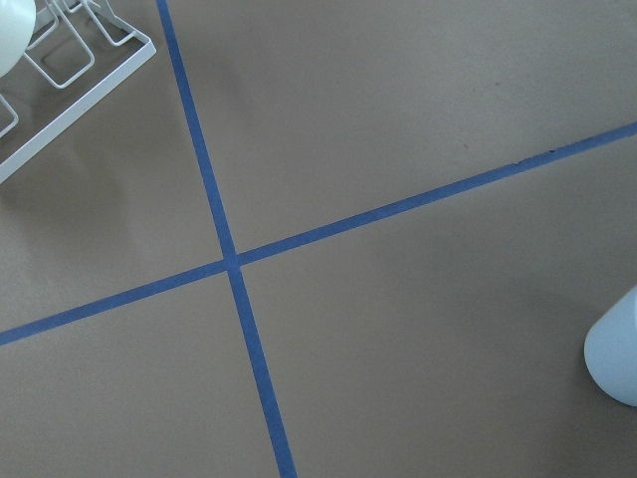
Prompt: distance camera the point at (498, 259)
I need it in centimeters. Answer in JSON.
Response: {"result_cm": 33.2}

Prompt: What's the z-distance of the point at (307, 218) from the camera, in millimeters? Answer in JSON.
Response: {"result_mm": 357}

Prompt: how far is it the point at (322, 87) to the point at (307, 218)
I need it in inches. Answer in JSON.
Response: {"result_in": 5.1}

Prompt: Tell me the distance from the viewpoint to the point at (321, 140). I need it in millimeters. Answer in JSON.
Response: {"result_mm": 385}

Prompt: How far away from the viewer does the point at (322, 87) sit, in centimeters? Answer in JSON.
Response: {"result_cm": 40.8}

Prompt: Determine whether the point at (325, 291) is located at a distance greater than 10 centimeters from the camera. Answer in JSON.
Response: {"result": true}

